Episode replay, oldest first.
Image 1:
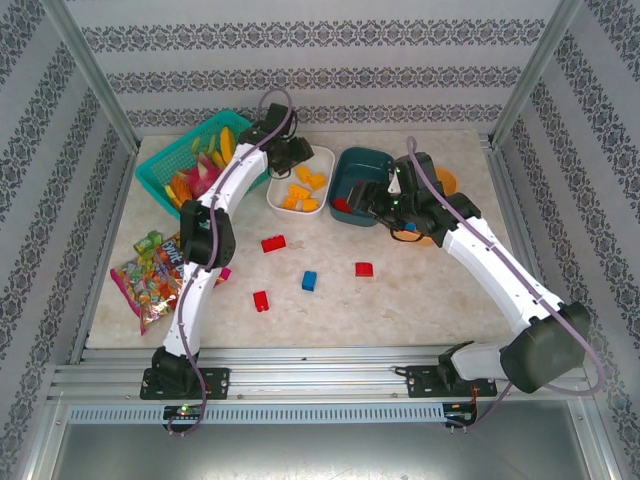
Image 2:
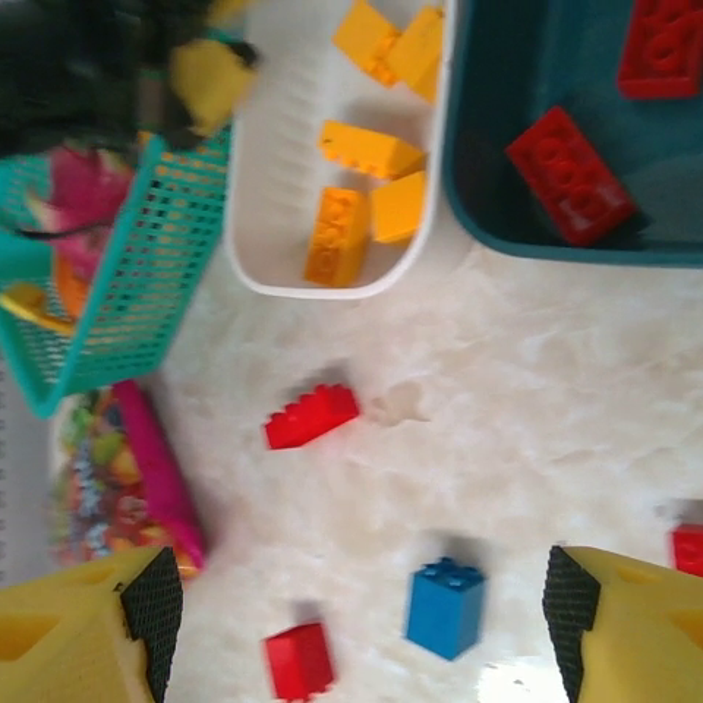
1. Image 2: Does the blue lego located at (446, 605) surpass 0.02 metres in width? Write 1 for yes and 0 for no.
1
